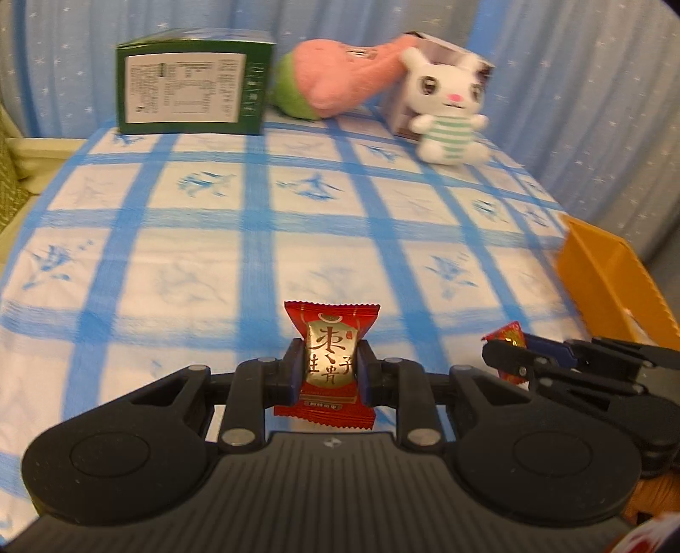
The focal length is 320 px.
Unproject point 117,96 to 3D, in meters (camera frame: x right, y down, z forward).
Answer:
(-0.272, -0.220, 0.292)

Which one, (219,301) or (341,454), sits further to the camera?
(219,301)

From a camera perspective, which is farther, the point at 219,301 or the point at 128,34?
the point at 128,34

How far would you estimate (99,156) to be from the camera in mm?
289

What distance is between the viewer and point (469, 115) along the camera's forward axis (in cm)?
40.2

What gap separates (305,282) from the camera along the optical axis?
0.241 m

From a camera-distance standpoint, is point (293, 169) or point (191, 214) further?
point (293, 169)

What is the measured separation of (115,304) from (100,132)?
316 millimetres

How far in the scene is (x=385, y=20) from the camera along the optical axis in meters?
0.529

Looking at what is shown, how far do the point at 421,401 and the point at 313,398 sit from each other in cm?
7.7

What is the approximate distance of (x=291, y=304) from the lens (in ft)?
0.539

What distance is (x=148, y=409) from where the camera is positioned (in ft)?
0.206

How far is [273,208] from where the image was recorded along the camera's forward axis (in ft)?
0.953

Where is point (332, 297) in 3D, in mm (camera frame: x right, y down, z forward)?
(1, 20, 238)

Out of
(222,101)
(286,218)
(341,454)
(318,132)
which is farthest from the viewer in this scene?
(318,132)

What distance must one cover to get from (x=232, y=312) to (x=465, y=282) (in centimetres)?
21.0

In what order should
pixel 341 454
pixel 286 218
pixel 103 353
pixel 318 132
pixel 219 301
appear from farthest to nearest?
pixel 318 132 → pixel 286 218 → pixel 219 301 → pixel 103 353 → pixel 341 454

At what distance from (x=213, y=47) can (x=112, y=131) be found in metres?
0.183

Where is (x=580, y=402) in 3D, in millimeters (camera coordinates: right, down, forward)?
(112, 60, 101)

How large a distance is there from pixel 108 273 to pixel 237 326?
11.2cm

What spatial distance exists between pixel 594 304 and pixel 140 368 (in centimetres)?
42.9

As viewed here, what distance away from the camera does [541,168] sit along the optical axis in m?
0.730

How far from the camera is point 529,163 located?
0.742 metres
